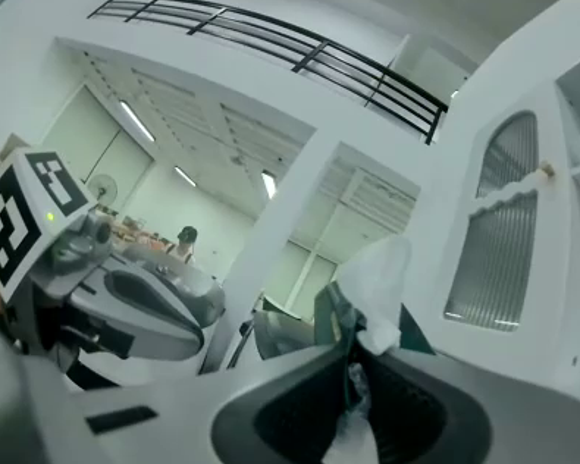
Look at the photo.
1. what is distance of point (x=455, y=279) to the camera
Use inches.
about 14.1in
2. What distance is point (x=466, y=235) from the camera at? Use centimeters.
about 38.3cm
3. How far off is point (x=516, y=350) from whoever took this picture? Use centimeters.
about 16.1cm
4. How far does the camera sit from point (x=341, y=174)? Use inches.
about 92.4in
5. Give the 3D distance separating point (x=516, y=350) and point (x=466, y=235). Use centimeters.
about 28.7cm
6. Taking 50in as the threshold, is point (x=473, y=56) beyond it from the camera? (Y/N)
Y
